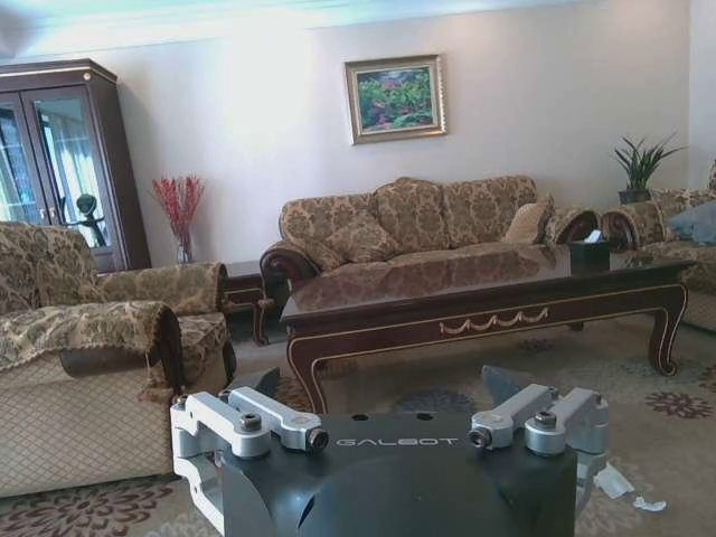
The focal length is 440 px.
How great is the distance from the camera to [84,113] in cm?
307.1

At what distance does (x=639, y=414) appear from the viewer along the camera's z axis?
1638mm

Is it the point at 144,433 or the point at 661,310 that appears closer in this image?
the point at 144,433

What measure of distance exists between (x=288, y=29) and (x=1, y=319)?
3.01m

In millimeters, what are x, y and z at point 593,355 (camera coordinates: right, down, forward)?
(1174, 405, 2212)

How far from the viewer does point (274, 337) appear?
3.19 metres

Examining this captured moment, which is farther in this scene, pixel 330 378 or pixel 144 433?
pixel 330 378

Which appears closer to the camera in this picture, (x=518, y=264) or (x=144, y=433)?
(x=144, y=433)

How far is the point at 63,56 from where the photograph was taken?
3.35 metres

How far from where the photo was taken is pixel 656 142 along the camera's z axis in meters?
3.86

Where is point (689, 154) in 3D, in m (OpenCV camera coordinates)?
(2.926, -1.065, 3.890)

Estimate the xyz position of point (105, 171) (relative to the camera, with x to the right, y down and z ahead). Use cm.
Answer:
(-182.1, -73.8, 313.8)

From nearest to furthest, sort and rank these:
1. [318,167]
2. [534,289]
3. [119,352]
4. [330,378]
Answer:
1. [119,352]
2. [534,289]
3. [330,378]
4. [318,167]

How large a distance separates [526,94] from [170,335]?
3.45m

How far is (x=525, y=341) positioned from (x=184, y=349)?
1.81 meters

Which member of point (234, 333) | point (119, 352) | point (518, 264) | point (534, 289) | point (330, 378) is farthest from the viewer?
point (234, 333)

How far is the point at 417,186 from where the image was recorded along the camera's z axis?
11.590 feet

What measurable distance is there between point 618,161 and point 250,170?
125.42 inches

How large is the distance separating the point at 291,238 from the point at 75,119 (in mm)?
1760

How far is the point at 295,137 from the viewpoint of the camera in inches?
142.04

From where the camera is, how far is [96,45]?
3.38m

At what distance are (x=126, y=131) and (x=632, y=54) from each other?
4245 millimetres

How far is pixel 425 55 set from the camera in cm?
356.7
